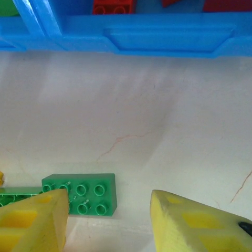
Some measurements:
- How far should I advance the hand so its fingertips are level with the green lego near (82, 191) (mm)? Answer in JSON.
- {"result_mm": 61}
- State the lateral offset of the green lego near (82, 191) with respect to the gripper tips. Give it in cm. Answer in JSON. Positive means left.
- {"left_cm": 2.3}
